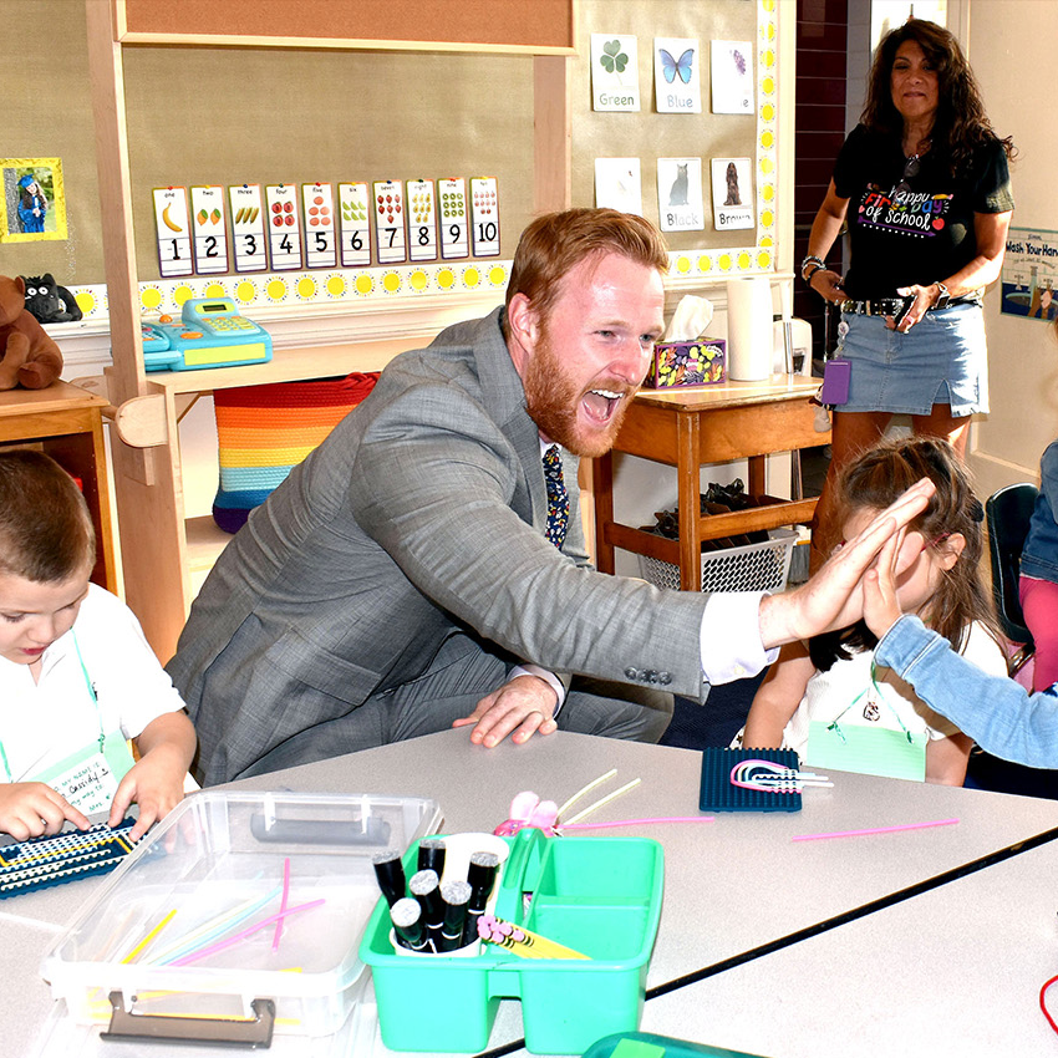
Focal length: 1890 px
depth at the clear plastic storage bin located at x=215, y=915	1.558 m
